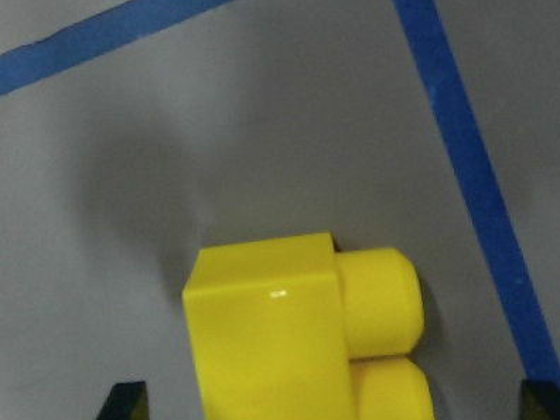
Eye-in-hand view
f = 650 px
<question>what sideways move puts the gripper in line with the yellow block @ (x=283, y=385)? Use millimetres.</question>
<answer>13 millimetres left.</answer>
